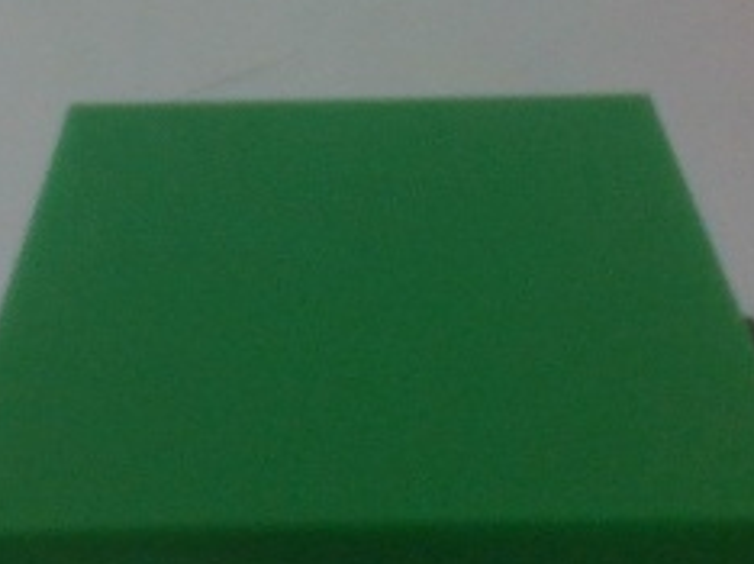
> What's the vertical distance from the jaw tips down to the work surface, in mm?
104
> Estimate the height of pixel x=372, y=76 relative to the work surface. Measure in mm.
0
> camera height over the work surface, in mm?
210
